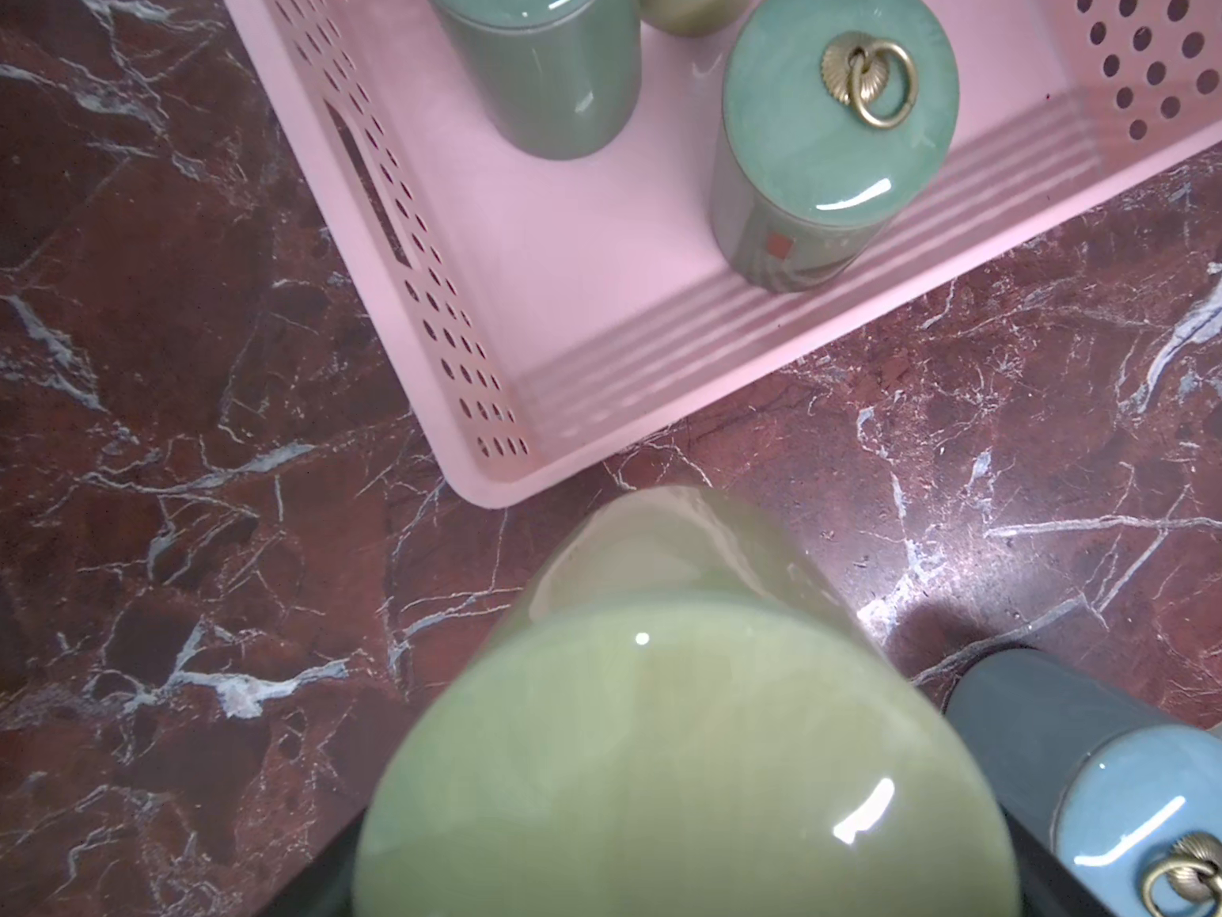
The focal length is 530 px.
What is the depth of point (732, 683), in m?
0.059
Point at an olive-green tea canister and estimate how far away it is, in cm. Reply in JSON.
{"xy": [840, 97], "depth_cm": 16.9}
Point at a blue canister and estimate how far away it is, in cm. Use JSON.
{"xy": [1140, 796], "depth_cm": 18.1}
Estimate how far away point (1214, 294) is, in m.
0.270
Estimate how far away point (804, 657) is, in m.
0.059
